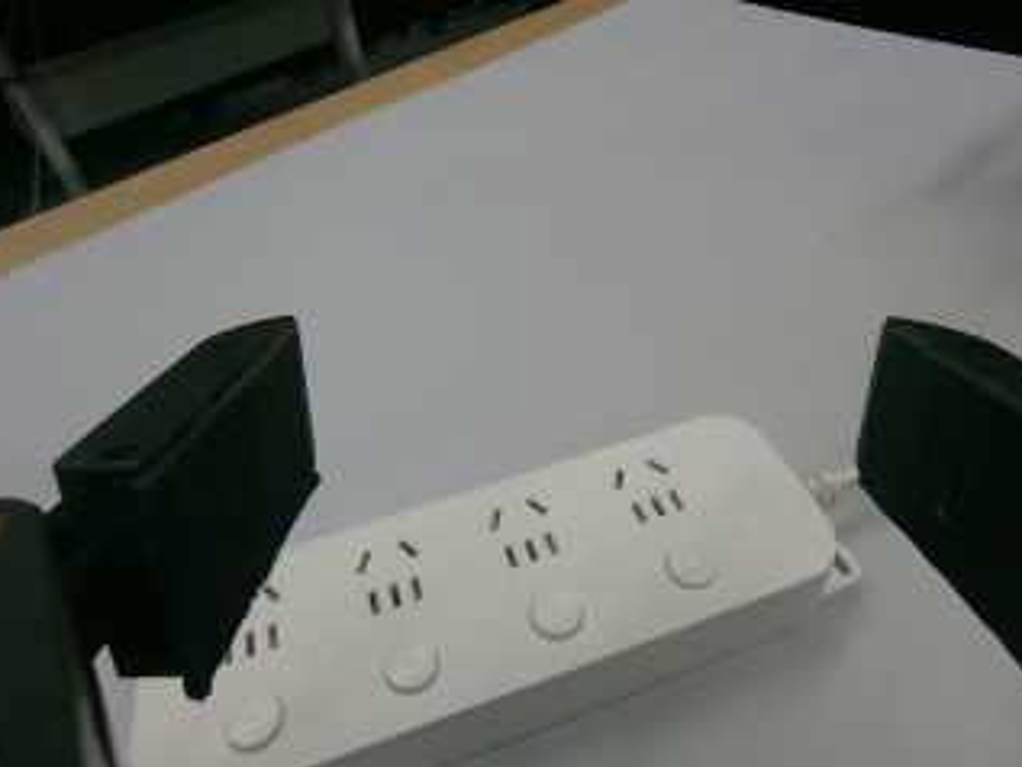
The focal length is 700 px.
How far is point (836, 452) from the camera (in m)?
0.268
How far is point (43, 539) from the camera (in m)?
0.064
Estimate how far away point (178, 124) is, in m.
1.958
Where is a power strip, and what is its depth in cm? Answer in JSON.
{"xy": [469, 620], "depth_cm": 20.0}
